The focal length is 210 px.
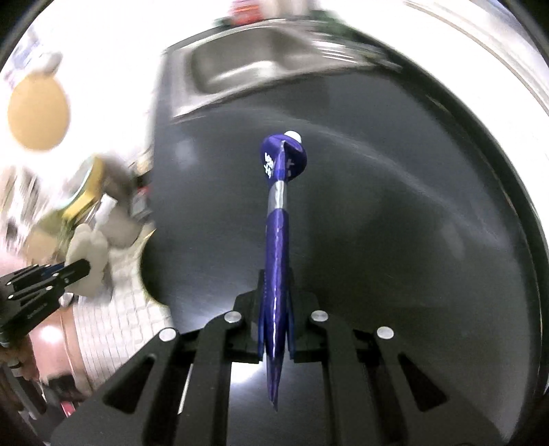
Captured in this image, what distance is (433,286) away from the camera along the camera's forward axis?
17.3 centimetres

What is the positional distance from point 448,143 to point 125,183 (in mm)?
1469

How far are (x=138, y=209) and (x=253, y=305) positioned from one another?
1.182 metres

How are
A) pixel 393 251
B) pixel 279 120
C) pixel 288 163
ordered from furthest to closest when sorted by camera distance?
pixel 279 120, pixel 393 251, pixel 288 163

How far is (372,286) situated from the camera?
185 mm

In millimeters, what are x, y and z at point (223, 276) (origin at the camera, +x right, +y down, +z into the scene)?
(-53, 51, 206)

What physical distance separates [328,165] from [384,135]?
10.2cm

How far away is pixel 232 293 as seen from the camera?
199mm

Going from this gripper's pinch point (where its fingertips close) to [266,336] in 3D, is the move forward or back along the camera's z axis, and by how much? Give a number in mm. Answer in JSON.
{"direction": "back", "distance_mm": 42}

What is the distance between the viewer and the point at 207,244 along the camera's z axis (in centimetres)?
22.0

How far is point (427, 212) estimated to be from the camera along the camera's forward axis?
0.201 metres

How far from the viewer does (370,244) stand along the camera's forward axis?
19.9 centimetres

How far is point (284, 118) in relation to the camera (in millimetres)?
273

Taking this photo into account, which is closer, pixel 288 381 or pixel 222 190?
pixel 288 381

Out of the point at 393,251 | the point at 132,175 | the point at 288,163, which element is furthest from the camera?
the point at 132,175

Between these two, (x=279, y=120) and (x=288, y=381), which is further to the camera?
(x=279, y=120)

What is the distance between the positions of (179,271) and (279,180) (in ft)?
0.538

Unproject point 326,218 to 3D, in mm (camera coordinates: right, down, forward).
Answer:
(52, -8, 214)

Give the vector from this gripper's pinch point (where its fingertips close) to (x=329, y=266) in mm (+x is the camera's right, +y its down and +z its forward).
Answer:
(50, 2, 68)

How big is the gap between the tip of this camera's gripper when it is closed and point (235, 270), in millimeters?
89

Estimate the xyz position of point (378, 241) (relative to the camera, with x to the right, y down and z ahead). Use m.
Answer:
(0.105, 0.015, 0.199)

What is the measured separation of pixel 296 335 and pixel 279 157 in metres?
0.095

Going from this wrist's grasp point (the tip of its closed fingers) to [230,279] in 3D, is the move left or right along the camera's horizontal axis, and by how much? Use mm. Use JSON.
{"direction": "left", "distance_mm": 47}

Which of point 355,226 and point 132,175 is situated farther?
point 132,175

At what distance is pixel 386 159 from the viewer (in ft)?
0.760

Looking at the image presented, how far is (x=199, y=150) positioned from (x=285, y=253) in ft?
0.766

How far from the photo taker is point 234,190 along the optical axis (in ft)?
0.785
